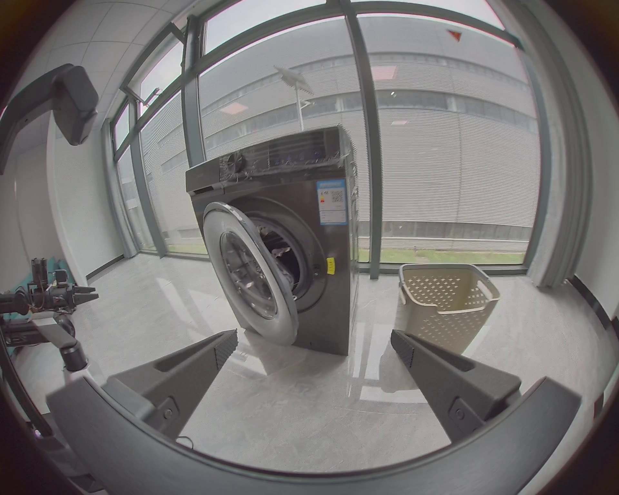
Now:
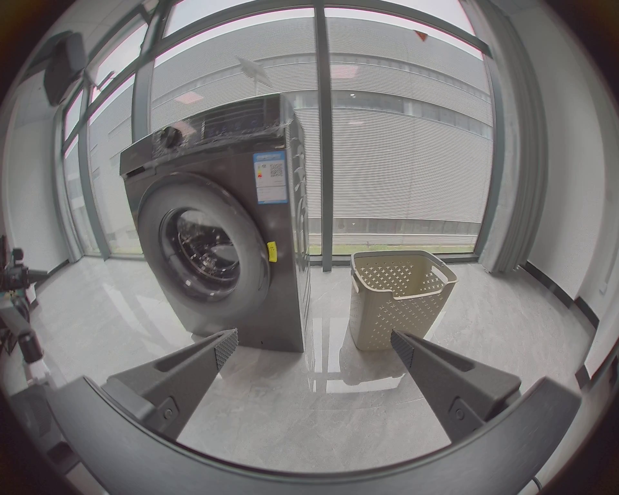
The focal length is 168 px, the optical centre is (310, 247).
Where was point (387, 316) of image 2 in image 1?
[430, 329]
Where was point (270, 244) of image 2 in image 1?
[329, 259]
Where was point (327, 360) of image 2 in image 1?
[365, 366]
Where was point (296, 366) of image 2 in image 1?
[340, 368]
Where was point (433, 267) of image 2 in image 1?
[479, 282]
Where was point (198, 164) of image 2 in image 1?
[265, 188]
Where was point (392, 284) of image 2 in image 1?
[438, 297]
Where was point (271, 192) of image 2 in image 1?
[332, 215]
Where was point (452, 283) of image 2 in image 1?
[495, 301]
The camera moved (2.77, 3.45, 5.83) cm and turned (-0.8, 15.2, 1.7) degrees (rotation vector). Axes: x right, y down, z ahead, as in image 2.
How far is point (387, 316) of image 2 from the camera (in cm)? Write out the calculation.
Same point in image 1: (430, 329)
Lens distortion: too large to triangulate
Estimated depth ≈ 51.1 cm
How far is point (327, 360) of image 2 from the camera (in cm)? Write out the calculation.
Same point in image 1: (365, 366)
Lens distortion: too large to triangulate
Estimated depth ≈ 59.2 cm
